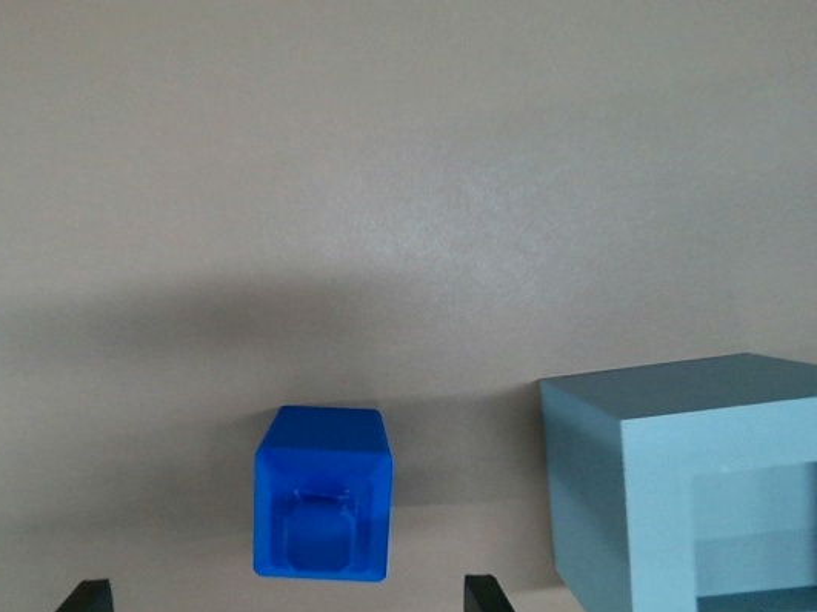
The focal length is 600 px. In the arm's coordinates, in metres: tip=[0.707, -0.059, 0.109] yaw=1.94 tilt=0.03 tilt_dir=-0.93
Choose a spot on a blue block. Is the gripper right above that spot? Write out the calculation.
Blue block: pixel (322, 498)
Going straight down, the gripper lands at: (305, 521)
Error right in the image ~ 0.006 m
Error up in the image ~ 0.006 m
Image right, in the arm's axes = (cos(yaw), sin(yaw)) = (cos(1.94), sin(1.94)) = (-0.361, 0.933)
Image up, in the arm's axes = (-sin(yaw), cos(yaw)) = (-0.933, -0.361)
Move = error right * image right + error up * image up = 0.006 * (-0.361, 0.933) + 0.006 * (-0.933, -0.361) = (-0.008, 0.003) m
Target = tip + move = (0.707, -0.059) + (-0.008, 0.003) = (0.699, -0.056) m
Distance to move = sqrt((-0.008)**2 + 0.003**2) = 0.009 m
Lined up (within 0.02 m)? 0.009 < 0.02, so yes
